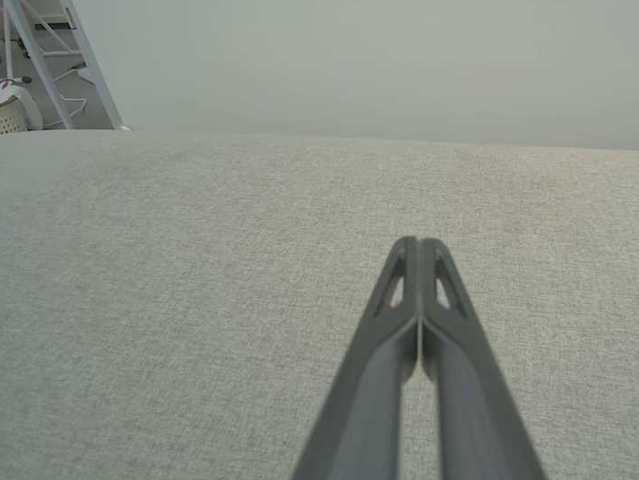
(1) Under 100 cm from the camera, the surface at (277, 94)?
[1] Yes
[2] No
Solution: 1
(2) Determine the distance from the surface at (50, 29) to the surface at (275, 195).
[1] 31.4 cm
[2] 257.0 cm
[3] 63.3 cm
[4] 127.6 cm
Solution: 2
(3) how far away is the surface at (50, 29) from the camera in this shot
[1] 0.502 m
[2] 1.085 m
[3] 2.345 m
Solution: 3
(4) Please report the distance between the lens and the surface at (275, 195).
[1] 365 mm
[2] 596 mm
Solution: 1
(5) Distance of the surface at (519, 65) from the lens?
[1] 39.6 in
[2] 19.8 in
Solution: 2
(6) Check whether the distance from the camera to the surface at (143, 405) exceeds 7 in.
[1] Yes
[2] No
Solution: 1
